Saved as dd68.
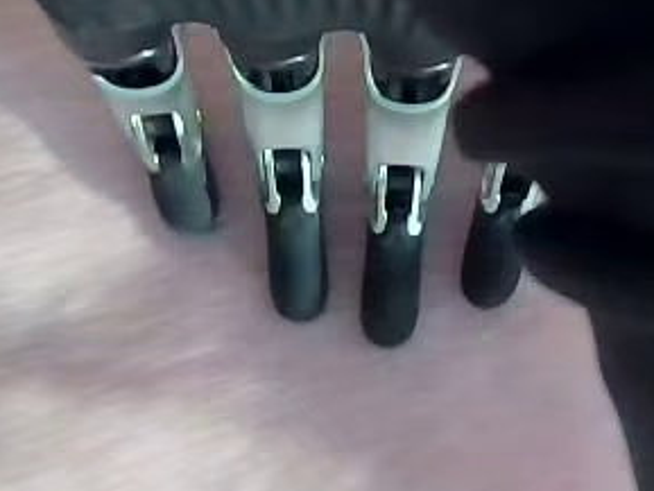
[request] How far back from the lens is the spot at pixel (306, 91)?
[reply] It's 13.2 cm away.
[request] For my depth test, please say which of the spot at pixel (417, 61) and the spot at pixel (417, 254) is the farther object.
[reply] The spot at pixel (417, 254) is the more distant one.
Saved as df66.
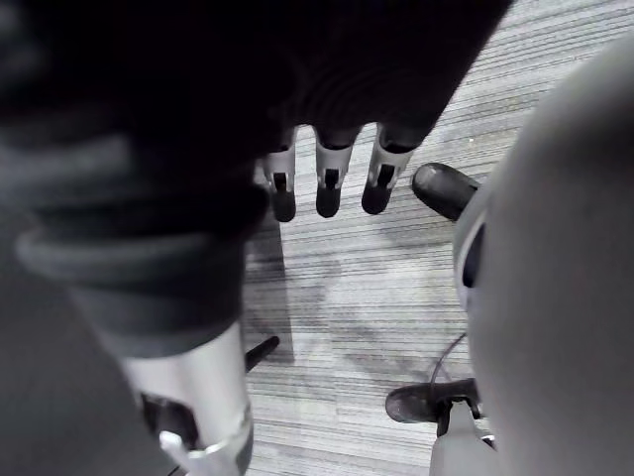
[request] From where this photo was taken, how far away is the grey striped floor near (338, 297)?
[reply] About 59.1 cm.
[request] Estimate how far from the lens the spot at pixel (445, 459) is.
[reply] It's 37.7 cm away.
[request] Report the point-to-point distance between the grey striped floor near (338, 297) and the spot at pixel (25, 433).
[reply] 46.4 cm or so.
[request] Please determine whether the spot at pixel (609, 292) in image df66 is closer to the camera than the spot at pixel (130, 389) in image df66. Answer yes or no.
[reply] yes
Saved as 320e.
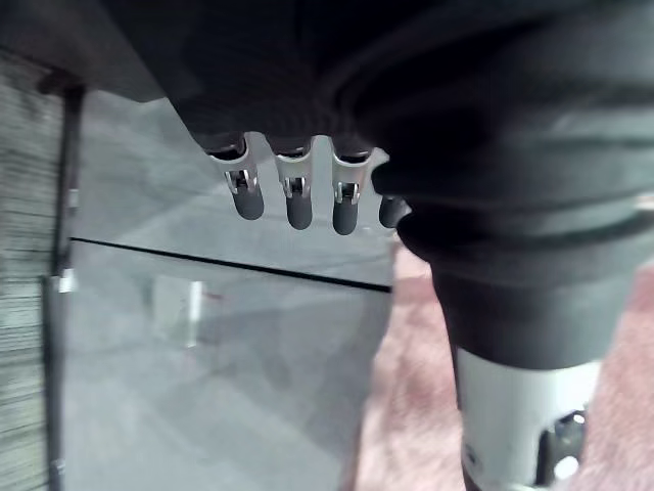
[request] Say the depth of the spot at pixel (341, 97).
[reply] The camera is 6.5 cm from the spot at pixel (341, 97).
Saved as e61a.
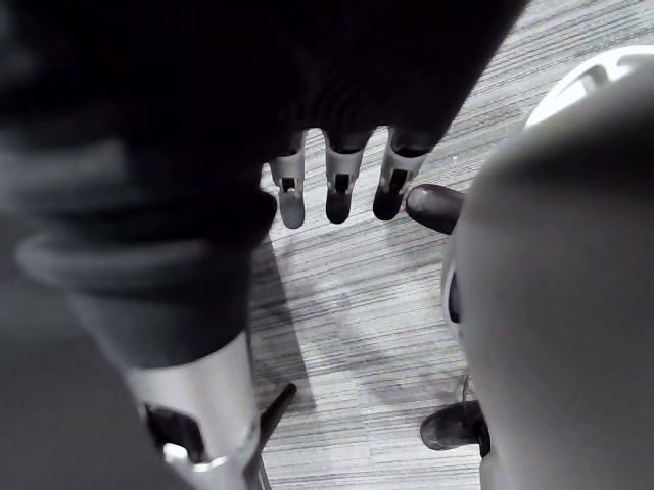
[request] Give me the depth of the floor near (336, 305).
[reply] Roughly 59.0 cm from the viewpoint.
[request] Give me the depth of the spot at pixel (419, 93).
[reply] Maybe 7.0 cm.
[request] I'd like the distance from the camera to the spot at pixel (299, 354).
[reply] I'd say 61.9 cm.
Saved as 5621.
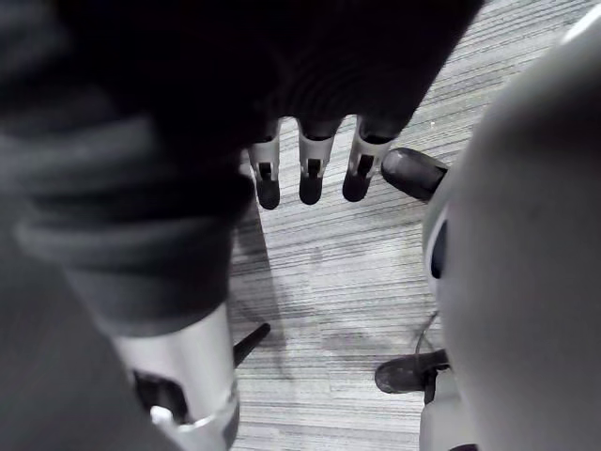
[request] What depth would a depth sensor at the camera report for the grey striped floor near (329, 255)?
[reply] That's 58.0 cm.
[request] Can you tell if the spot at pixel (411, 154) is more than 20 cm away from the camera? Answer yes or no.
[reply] yes
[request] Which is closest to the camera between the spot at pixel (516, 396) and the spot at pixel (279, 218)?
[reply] The nearer one is the spot at pixel (516, 396).
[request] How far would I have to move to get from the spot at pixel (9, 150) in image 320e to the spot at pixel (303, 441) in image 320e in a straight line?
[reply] I get 67.5 cm.
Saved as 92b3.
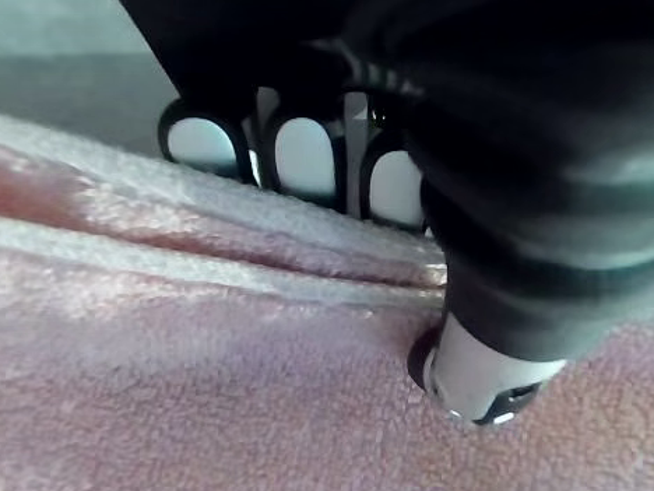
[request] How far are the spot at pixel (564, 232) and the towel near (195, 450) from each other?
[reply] It's about 11.1 cm.
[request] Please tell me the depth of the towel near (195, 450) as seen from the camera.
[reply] It's about 12.1 cm away.
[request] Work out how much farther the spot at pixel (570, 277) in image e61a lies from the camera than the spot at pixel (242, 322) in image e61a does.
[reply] My estimate is 5.0 cm.
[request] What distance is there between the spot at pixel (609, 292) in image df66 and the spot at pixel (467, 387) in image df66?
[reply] Roughly 50.5 cm in a straight line.
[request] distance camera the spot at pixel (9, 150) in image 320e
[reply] About 52.0 cm.
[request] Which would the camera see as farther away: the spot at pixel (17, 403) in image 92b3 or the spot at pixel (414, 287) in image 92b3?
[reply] The spot at pixel (17, 403) in image 92b3 is further.
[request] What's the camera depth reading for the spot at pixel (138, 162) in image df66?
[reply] 4.5 cm or so.
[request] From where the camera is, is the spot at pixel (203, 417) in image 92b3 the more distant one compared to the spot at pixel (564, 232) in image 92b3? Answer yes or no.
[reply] yes
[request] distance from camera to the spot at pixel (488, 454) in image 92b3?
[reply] 10.7 cm, roughly.
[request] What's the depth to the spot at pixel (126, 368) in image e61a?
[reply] Roughly 6.7 cm.
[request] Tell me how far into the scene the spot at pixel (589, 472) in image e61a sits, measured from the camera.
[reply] Around 10.8 cm.
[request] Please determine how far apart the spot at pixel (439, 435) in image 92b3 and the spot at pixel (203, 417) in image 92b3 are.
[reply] ~6.6 cm
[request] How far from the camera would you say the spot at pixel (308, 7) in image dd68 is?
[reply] 9.5 cm or so.
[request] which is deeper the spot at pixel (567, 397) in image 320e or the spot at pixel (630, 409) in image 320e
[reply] The spot at pixel (630, 409) in image 320e is farther.
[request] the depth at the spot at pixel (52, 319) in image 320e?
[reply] 59.9 cm, roughly.
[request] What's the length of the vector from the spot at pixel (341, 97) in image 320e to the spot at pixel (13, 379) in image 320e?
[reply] Straight line: 81.9 cm.
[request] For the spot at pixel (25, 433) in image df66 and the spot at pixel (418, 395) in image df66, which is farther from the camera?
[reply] I think the spot at pixel (418, 395) in image df66.
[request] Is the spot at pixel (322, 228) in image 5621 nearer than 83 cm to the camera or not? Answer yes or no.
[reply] yes
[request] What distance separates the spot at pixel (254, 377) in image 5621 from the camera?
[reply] The depth is 68.7 cm.
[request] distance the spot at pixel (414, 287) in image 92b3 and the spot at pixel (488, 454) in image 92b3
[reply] About 4.9 cm.
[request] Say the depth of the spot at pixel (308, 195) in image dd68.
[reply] Roughly 15.2 cm.
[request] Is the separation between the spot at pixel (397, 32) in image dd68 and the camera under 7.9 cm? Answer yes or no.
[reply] no
